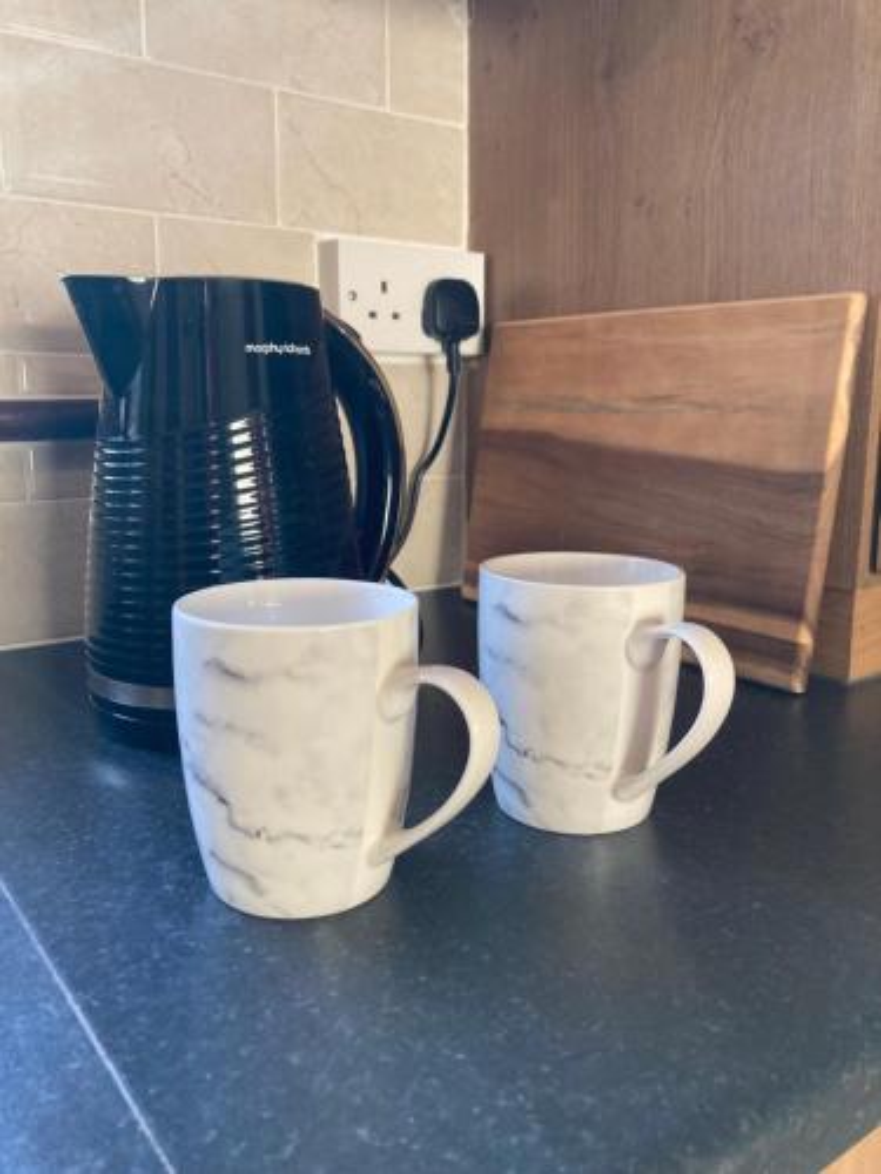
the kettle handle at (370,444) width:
2.7 centimeters
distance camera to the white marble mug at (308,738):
59.2 centimeters
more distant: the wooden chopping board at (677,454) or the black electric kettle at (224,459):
the wooden chopping board
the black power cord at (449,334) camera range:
106.9 centimeters
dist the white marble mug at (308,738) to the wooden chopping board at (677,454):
38.7 centimeters
